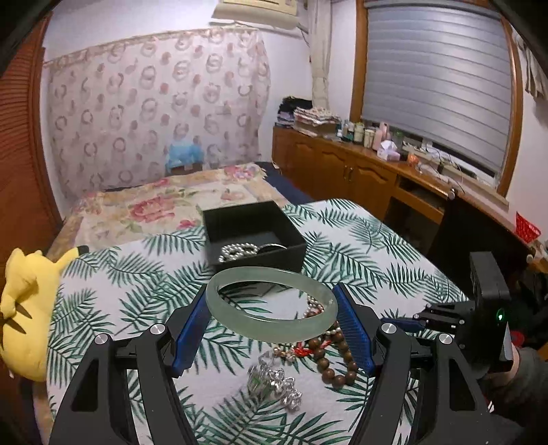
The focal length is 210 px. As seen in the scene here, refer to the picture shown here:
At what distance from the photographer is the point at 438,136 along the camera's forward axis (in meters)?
1.09

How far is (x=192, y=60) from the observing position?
4.416ft

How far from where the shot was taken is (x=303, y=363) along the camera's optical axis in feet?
0.66

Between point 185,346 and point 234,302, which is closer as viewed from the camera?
point 185,346

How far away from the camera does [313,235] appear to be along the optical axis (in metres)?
0.40

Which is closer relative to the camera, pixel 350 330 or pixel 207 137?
pixel 350 330

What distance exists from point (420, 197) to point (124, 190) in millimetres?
1863

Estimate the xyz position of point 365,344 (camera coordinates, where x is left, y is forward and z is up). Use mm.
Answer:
(-36, 68, -43)

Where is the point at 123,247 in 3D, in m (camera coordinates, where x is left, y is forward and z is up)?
(0.279, 0.320, -0.027)

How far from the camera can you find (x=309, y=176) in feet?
6.08

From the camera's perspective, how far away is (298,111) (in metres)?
1.69

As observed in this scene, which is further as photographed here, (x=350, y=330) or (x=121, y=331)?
(x=121, y=331)

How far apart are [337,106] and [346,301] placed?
7.257 feet

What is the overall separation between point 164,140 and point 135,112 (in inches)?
16.70

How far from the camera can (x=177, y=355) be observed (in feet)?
0.20

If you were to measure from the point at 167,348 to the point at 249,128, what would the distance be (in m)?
2.24

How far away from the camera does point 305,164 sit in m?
1.85

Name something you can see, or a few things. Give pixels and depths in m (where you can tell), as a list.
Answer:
- long honey-brown wooden cabinet (346, 168): 1.439 m
- floral pink-and-cream bedspread (164, 202): 1.054 m
- jade bangle (272, 305)
